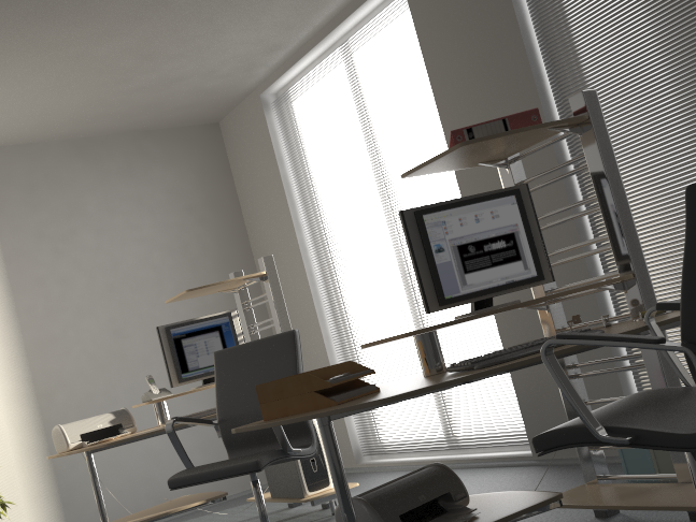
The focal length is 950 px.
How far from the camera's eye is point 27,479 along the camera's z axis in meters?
6.64

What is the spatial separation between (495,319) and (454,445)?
1088 mm

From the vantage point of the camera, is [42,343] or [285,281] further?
[285,281]

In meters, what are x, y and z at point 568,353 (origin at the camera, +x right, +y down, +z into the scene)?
(0.68, 0.29, 2.93)

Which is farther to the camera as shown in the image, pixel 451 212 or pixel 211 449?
pixel 211 449

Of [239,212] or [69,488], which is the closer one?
[69,488]

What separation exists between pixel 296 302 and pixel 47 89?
95.5 inches

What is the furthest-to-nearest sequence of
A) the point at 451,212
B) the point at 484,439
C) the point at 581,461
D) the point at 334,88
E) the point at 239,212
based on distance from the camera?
the point at 239,212 > the point at 334,88 > the point at 484,439 > the point at 581,461 > the point at 451,212

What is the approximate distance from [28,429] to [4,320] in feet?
2.60

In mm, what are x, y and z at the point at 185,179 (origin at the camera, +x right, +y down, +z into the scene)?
(-1313, -655, 7706)

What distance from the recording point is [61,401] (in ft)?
22.5

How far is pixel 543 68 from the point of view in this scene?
191 inches

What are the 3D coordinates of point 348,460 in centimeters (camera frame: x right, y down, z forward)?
(0, 149, 711)

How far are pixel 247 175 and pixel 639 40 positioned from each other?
399 cm

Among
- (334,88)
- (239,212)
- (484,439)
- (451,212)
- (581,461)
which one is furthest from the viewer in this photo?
(239,212)

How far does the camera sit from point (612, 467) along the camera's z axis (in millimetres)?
4657

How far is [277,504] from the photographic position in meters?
6.41

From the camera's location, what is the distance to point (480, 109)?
519 centimetres

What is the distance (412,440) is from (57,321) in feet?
8.97

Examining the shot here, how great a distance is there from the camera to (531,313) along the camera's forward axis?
5118mm

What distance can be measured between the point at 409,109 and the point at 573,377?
8.98ft

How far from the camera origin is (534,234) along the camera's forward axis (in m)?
3.49

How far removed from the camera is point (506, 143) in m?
3.45
